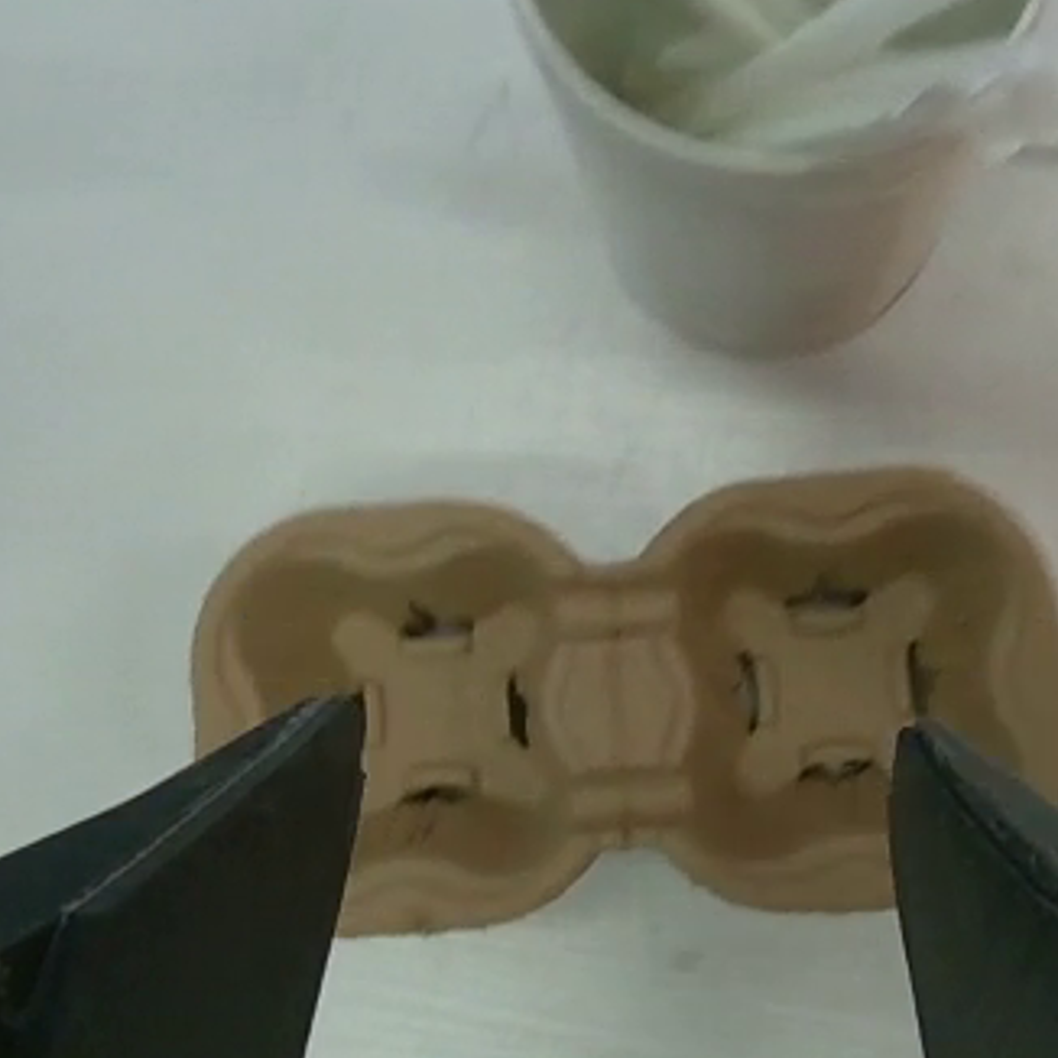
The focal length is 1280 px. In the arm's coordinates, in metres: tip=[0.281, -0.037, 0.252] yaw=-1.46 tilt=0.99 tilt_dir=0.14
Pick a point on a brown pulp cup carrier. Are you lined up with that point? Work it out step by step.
Brown pulp cup carrier: at (702, 702)
Going straight down, the gripper lands at: (684, 729)
Error right in the picture ≈ 0.005 m
Error up in the picture ≈ 0.007 m
Picture right, in the arm's axes = (cos(yaw), sin(yaw)) = (cos(-1.46), sin(-1.46)) = (0.111, -0.994)
Picture up, in the arm's axes = (-sin(yaw), cos(yaw)) = (0.994, 0.111)
Move = error right × picture right + error up × picture up = 0.005 × (0.111, -0.994) + 0.007 × (0.994, 0.111) = (0.008, -0.004) m
Goal = tip + move = (0.281, -0.037) + (0.008, -0.004) = (0.289, -0.041) m
Distance to move = √(0.008² + (-0.004)²) = 0.009 m
Lined up (within 0.02 m)? 0.009 < 0.02, so yes
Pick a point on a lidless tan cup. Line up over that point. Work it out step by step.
Lidless tan cup: at (757, 251)
Going straight down, the gripper lands at: (684, 729)
Error right in the picture ≈ 0.018 m
Error up in the picture ≈ 0.107 m
Picture right, in the arm's axes = (cos(yaw), sin(yaw)) = (cos(-1.46), sin(-1.46)) = (0.111, -0.994)
Picture up, in the arm's axes = (-sin(yaw), cos(yaw)) = (0.994, 0.111)
Move = error right × picture right + error up × picture up = 0.018 × (0.111, -0.994) + 0.107 × (0.994, 0.111) = (0.108, -0.006) m
Goal = tip + move = (0.281, -0.037) + (0.108, -0.006) = (0.389, -0.043) m
Distance to move = √(0.108² + (-0.006)²) = 0.108 m
Lined up already (within 0.02 m)? 0.108 ≥ 0.02, so no
